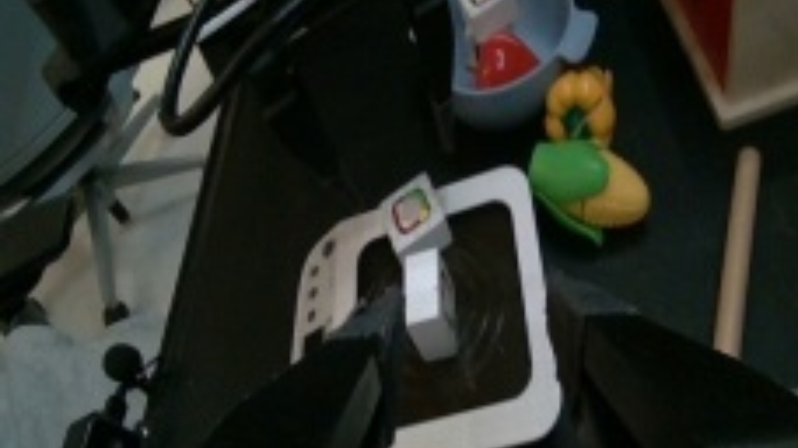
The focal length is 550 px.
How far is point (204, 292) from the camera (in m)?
0.47
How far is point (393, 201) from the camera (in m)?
0.38
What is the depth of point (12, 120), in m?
1.28
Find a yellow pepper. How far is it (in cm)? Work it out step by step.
Pixel: (579, 103)
Opposite edges: (547, 106), (614, 106)
Span in the image = 614 − 547 = 67 px
Real span ≈ 4.6 cm
Distance = focal length × real span ÷ span in the image = 550 × 4.6 ÷ 67 = 37.8 cm
